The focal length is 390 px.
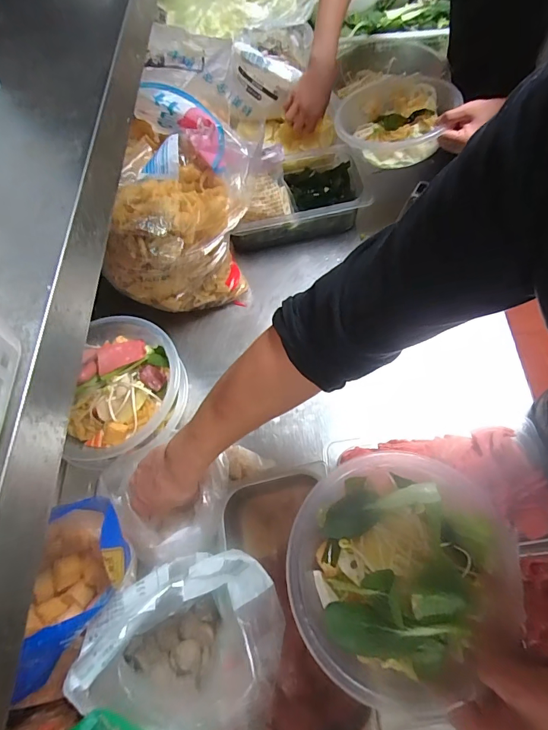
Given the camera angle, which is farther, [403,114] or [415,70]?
[415,70]

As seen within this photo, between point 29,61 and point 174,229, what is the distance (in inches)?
10.72

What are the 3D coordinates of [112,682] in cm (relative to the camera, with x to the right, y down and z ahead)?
(-16.2, 32.6, 45.2)

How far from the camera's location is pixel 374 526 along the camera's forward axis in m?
0.432

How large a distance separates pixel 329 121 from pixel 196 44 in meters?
0.298

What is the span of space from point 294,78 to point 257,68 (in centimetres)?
7.8

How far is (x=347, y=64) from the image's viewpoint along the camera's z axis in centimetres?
94.5

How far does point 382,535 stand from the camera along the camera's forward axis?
16.87 inches

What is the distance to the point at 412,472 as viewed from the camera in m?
0.446

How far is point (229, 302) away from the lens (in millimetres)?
780

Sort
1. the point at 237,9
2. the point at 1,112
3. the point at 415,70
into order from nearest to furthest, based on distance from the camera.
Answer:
the point at 1,112, the point at 237,9, the point at 415,70

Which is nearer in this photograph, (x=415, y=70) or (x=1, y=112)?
(x=1, y=112)

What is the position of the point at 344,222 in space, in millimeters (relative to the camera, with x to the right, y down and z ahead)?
(157, -308, 812)

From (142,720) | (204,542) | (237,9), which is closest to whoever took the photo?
(142,720)

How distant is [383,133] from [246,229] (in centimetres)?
31.2

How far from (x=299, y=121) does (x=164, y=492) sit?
770mm

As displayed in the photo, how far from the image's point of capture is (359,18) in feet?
3.117

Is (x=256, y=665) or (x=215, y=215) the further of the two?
(x=215, y=215)

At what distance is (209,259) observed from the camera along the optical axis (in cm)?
67.9

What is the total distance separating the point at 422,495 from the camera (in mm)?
432

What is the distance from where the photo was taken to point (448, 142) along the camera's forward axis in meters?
0.624

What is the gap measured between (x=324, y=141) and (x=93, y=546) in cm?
87.9

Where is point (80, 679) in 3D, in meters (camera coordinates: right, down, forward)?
(-0.179, 0.296, 0.418)
